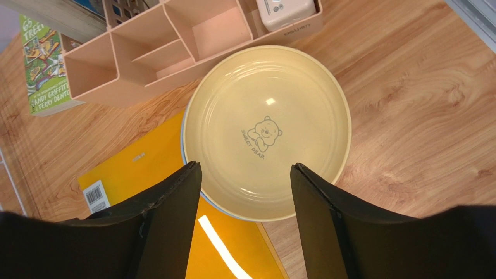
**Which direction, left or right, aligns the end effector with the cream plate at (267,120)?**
right

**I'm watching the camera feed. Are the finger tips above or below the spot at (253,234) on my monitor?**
above

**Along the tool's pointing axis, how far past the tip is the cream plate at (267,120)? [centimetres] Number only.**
12.9

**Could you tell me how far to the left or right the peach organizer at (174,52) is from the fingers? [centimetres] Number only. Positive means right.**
-9.3

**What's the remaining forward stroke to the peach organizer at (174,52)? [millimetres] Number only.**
216

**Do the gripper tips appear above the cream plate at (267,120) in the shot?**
no

